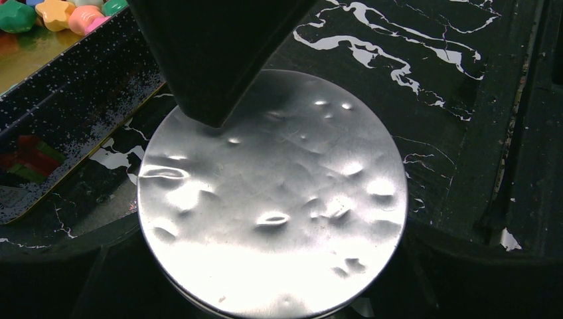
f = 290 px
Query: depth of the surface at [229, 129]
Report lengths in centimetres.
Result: Approx. 9.3 centimetres
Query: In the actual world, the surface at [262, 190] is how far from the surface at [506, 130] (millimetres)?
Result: Approx. 179 millimetres
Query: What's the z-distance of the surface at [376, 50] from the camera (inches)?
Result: Approx. 8.0 inches
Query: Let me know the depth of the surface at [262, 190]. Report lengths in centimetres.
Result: Approx. 8.3 centimetres
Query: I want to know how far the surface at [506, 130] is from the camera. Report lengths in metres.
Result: Approx. 0.178 metres
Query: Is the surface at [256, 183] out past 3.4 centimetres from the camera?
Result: Yes
